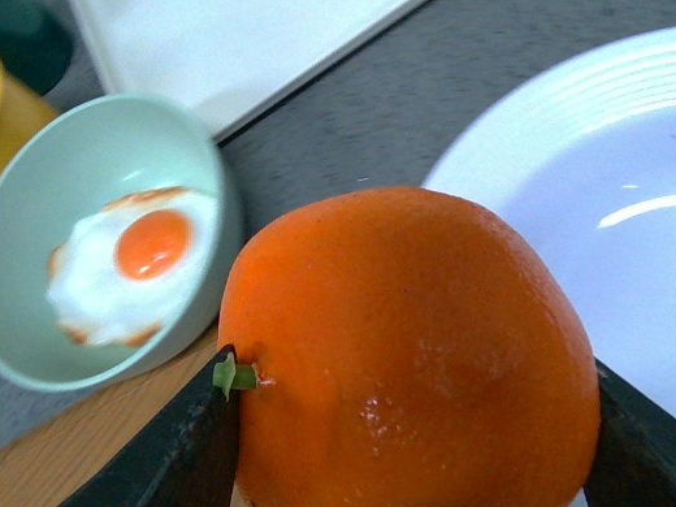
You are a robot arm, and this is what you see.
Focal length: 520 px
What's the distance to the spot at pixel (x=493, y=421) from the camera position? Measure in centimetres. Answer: 7.2
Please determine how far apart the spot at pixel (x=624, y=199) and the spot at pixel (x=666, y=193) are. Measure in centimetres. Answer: 1.5
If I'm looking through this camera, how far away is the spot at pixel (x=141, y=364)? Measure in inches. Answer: 8.6
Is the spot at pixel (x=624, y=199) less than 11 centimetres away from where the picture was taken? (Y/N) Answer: N
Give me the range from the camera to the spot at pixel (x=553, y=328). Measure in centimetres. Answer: 7.9
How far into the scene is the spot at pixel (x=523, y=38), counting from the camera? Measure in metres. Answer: 0.259
